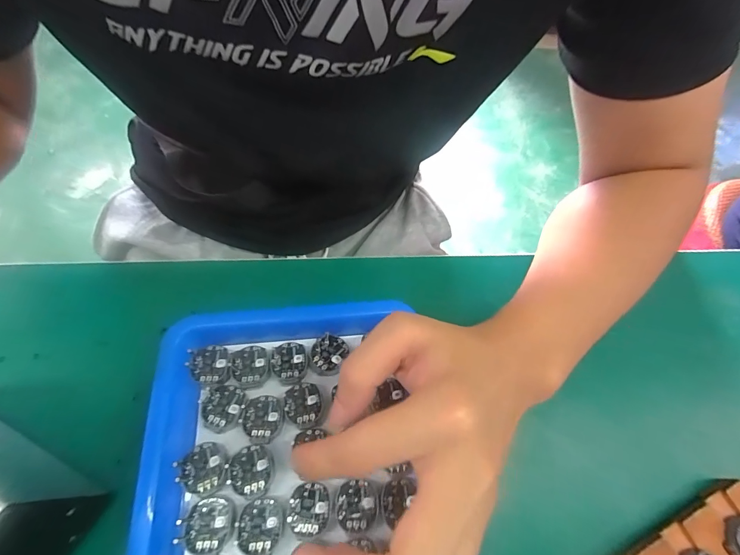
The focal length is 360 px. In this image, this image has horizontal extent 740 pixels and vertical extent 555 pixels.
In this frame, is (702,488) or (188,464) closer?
(188,464)

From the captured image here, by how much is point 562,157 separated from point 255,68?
165.2 cm

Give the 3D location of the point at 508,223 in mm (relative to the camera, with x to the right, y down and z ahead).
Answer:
(535, -211, 1382)

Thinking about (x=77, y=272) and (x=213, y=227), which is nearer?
(x=77, y=272)

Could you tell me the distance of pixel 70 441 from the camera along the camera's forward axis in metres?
0.231

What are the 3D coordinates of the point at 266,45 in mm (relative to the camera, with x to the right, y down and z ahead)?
(-62, -139, 214)

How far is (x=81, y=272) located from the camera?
274 millimetres

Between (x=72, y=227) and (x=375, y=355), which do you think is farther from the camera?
(x=72, y=227)

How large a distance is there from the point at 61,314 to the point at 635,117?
44.6 centimetres

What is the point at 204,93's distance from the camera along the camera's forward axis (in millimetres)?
239

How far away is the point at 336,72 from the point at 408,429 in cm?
21.2

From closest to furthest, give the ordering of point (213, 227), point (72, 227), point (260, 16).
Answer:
point (260, 16) < point (213, 227) < point (72, 227)

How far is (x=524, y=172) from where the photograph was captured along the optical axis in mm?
1478

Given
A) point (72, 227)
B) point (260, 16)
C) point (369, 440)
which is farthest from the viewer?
point (72, 227)

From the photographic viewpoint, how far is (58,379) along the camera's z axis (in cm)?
24.5

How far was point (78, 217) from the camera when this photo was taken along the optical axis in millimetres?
1119

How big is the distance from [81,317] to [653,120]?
442 millimetres

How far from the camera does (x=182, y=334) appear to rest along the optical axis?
9.13 inches

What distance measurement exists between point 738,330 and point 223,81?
18.23 inches

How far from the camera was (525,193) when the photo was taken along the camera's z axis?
1.441 metres

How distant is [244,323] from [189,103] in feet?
0.504

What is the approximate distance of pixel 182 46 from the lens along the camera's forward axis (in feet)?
0.698

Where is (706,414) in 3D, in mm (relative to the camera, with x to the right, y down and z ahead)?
(267, 109, 284)
